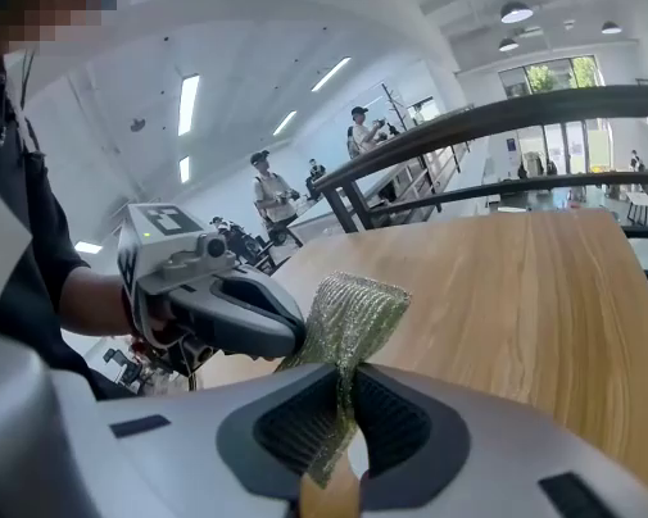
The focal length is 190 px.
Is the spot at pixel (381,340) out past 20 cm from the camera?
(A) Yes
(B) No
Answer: (B) No
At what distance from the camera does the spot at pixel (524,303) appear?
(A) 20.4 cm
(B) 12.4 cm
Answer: (A) 20.4 cm
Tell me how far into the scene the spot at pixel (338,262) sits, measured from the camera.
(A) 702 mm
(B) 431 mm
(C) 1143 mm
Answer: (A) 702 mm
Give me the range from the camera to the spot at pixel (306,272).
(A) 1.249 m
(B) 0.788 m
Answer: (B) 0.788 m
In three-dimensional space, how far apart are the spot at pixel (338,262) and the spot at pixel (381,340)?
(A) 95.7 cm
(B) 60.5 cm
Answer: (B) 60.5 cm
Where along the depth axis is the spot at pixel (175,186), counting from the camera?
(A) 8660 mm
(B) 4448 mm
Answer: (B) 4448 mm
